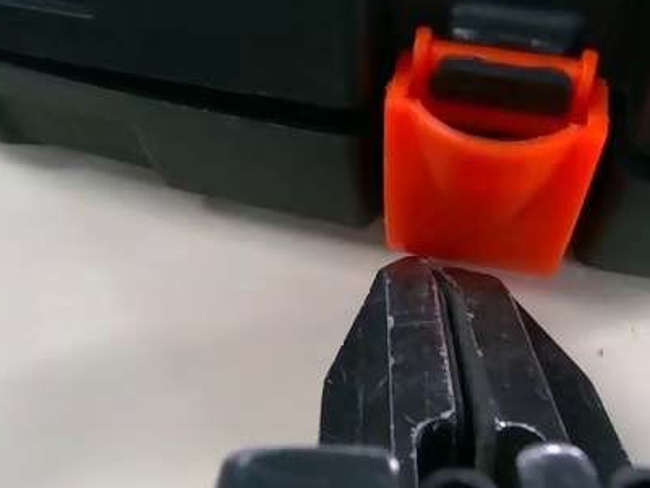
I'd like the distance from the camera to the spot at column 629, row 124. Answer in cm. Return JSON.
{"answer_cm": 7.6}
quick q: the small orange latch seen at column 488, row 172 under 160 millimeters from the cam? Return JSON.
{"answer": true}
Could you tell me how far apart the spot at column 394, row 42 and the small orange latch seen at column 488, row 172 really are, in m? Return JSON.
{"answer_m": 0.022}
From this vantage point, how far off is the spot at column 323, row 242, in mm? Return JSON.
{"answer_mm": 107}
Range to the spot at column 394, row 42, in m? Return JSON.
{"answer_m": 0.083}
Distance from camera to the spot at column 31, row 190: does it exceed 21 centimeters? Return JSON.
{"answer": false}
